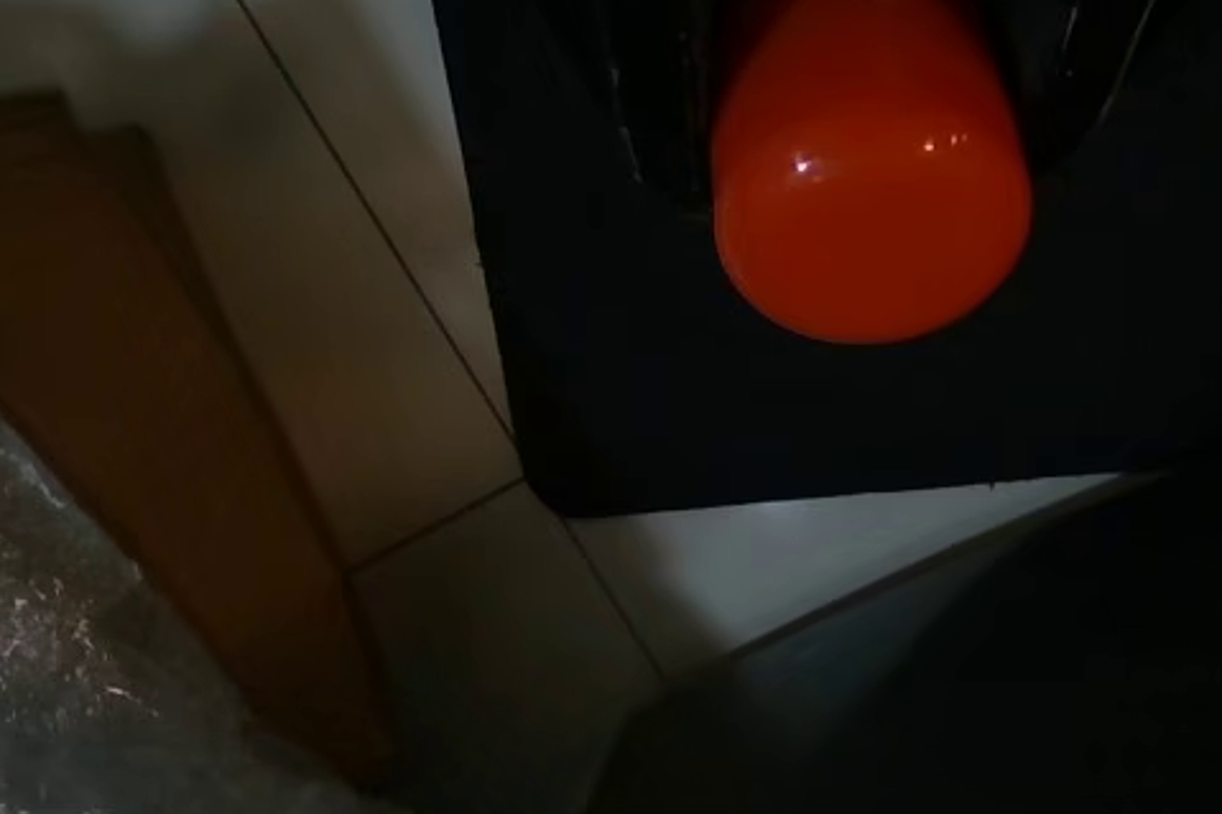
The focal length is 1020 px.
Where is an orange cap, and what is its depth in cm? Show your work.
Position in the image: (866, 149)
Edges: (713, 157), (1000, 85)
Size in pixels = √((1000 − 713)² + (157 − 85)²) = 296 px
True size ≈ 2.2 cm
Depth = focal length × true size ÷ size in pixels = 1020 × 2.2 ÷ 296 = 7.6 cm
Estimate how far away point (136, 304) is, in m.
0.562
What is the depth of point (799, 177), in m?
0.071
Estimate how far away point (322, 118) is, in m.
0.731
